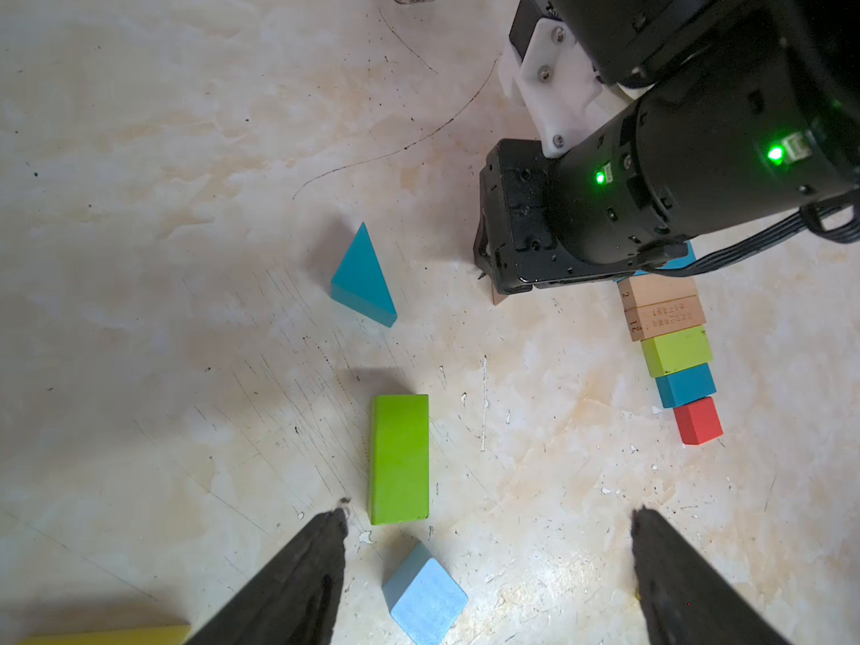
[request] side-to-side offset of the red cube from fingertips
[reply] right 172 millimetres
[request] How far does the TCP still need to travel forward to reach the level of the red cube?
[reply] 173 millimetres
